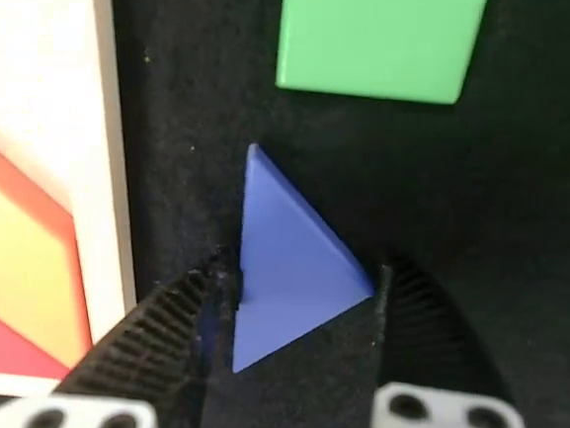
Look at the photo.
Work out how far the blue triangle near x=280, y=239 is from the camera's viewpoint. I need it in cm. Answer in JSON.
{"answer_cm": 11.4}

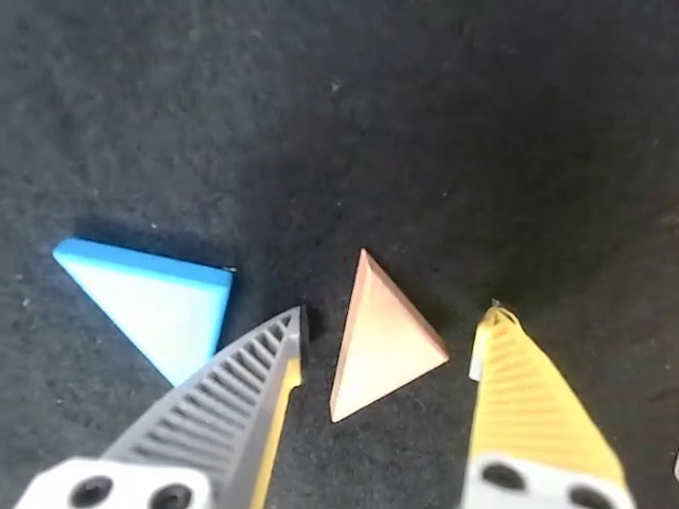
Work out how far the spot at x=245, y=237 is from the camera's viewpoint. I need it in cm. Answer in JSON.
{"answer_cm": 10.0}

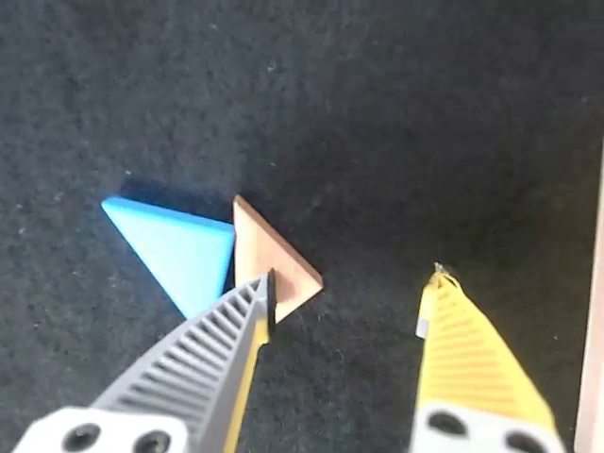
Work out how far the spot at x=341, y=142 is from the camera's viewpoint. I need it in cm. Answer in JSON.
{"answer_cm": 10.9}

